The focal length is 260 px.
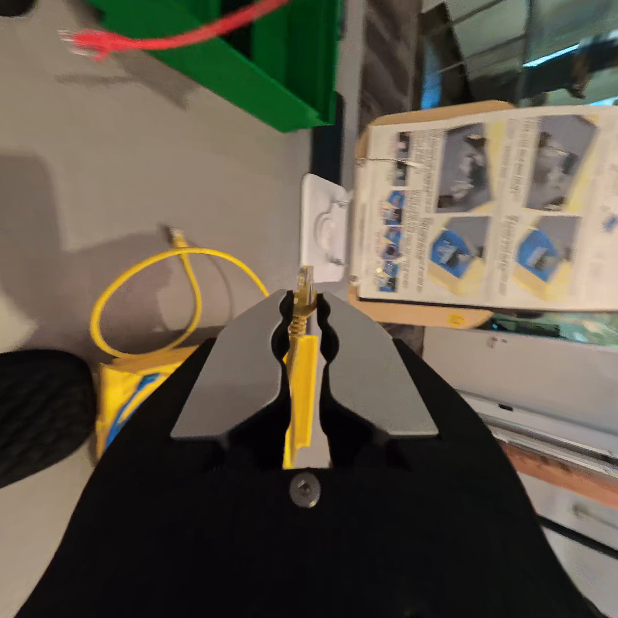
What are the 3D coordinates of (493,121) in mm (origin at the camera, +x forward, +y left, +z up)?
(375, -268, 271)

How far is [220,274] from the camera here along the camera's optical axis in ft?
1.355

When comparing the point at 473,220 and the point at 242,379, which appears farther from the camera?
the point at 473,220

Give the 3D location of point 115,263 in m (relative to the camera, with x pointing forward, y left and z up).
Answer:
(0.306, 0.228, 0.053)

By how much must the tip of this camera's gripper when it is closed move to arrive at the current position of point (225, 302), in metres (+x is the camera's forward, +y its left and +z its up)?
(0.282, 0.137, 0.004)

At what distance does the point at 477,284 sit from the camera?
414mm

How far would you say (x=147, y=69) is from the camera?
306mm

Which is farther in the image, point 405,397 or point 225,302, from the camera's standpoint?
point 225,302

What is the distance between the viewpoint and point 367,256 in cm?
45.6

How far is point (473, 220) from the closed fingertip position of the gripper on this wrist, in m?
0.386

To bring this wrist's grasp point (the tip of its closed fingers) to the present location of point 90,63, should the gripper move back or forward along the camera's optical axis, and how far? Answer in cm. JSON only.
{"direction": "forward", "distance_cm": 12.2}

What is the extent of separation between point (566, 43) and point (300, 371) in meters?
5.728

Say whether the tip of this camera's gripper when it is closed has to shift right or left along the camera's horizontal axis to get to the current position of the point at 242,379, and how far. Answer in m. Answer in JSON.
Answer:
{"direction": "left", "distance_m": 0.019}

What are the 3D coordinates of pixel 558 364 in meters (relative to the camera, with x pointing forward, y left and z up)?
(3.094, -2.982, -0.662)

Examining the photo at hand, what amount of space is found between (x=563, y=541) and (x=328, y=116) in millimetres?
6092

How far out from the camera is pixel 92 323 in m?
0.288

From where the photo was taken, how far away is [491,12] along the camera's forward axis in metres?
2.946

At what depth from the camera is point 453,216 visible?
1.347 ft

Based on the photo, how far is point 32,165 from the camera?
246mm

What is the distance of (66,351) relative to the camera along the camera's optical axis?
28.2cm

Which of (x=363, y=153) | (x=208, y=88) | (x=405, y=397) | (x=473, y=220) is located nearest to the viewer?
(x=405, y=397)

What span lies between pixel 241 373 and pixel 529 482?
558.2 centimetres

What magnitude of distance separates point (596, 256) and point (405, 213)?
0.946ft

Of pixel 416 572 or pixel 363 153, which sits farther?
pixel 363 153

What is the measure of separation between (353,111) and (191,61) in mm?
450

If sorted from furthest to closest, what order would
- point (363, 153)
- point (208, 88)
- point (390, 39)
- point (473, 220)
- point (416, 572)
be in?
point (390, 39)
point (363, 153)
point (473, 220)
point (208, 88)
point (416, 572)

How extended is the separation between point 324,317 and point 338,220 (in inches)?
22.20
